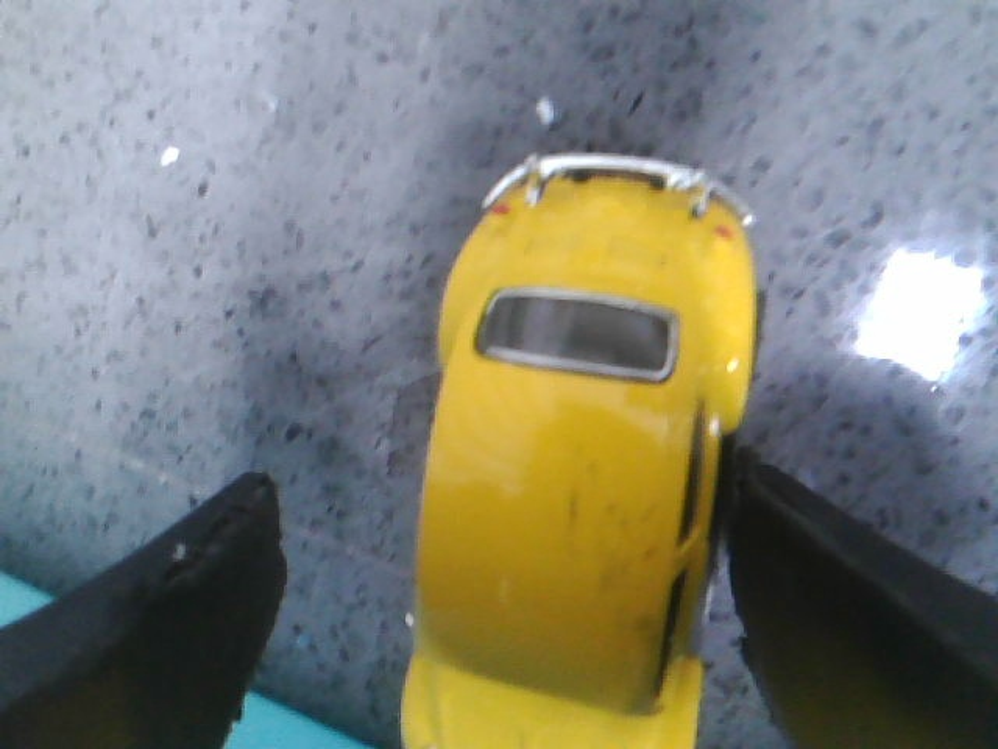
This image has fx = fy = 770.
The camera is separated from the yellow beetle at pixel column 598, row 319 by 93 millimetres.
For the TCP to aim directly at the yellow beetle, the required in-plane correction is 12 millimetres right and 42 millimetres up.
